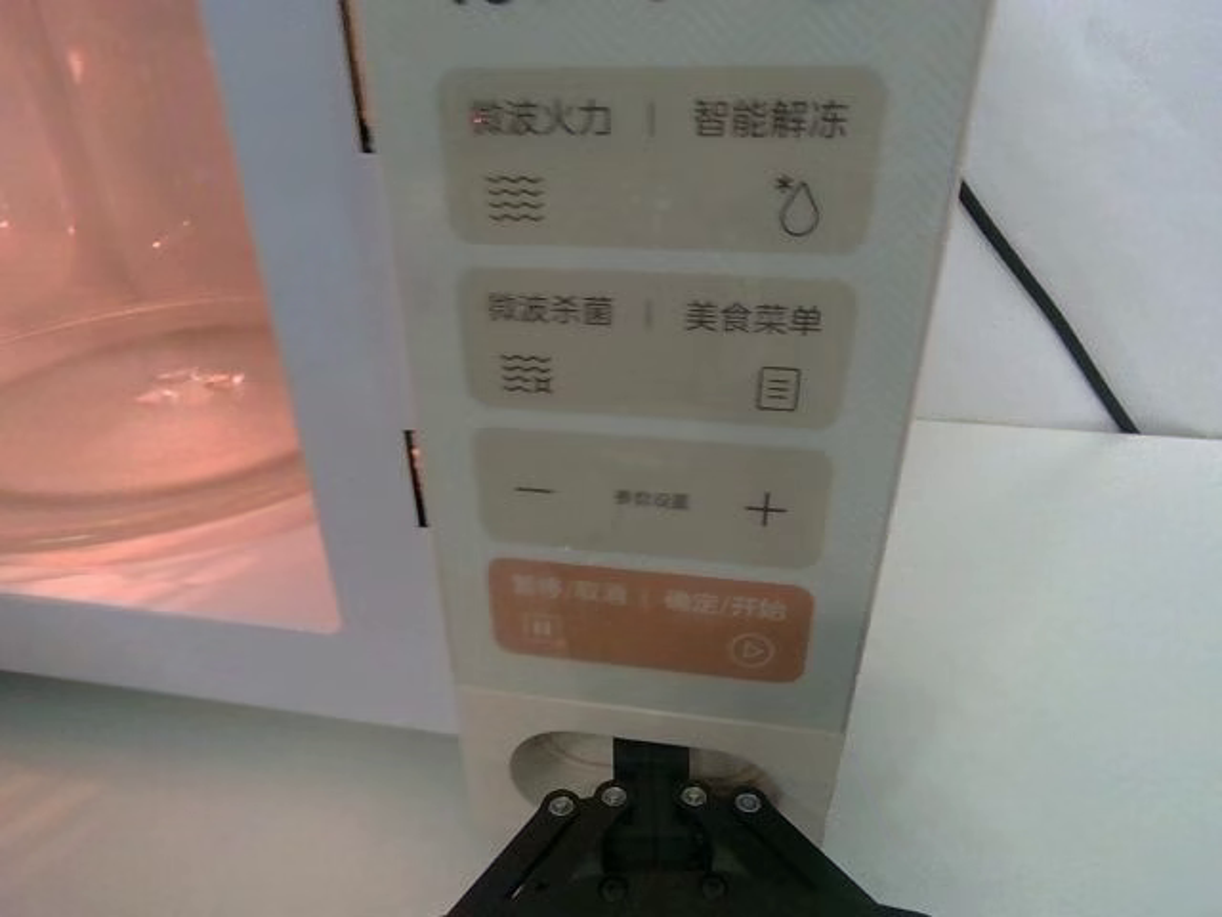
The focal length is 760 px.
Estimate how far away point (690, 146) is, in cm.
9.7
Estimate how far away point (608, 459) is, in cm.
12.1
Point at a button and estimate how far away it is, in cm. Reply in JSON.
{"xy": [575, 491], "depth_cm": 12.5}
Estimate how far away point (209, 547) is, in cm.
22.2
